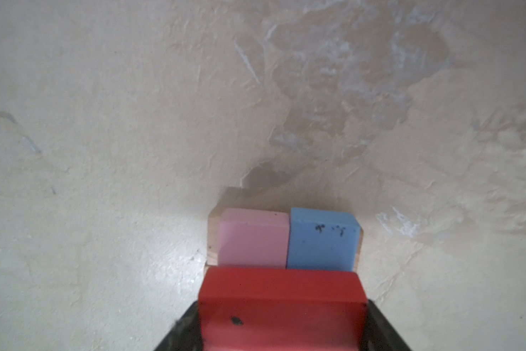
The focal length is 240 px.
Looking through the camera, how would the light blue block seen at (324,232) have to move, left/right, up/down and forward/back, to end up at the red block seen at (269,312)? Left by 0.022 metres, down by 0.024 metres, back by 0.013 metres
Is the pink block seen at (253,232) down or up from the red block seen at (269,312) as it appears in the image? Up
In which horizontal direction in the image should the gripper be moved to increase its clearance from the pink block seen at (253,232)? Right
